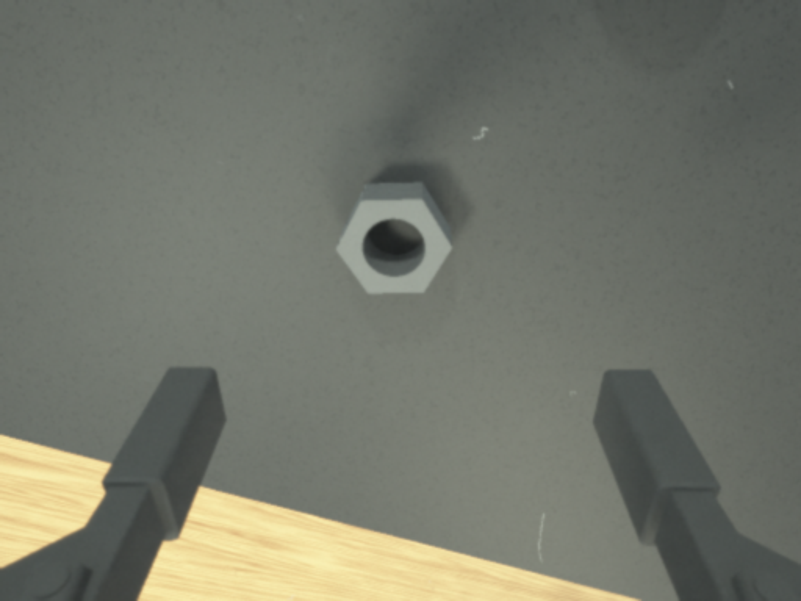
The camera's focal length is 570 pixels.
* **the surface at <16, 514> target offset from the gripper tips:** left: 189 millimeters, down: 152 millimeters, forward: 90 millimeters
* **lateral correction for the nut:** left: 7 millimeters
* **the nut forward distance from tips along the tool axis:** 80 millimeters
